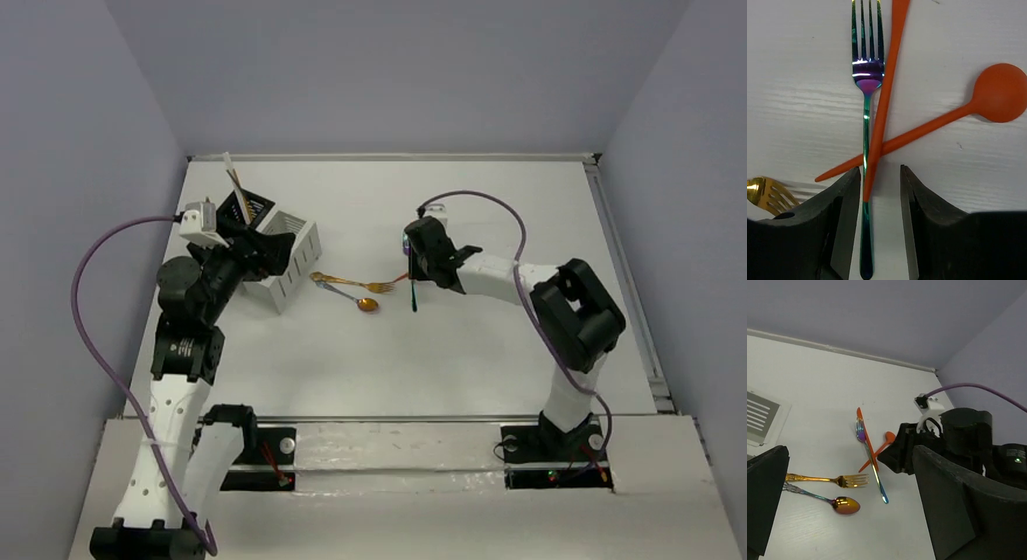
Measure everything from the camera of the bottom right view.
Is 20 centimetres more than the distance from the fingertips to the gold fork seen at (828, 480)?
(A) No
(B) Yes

A

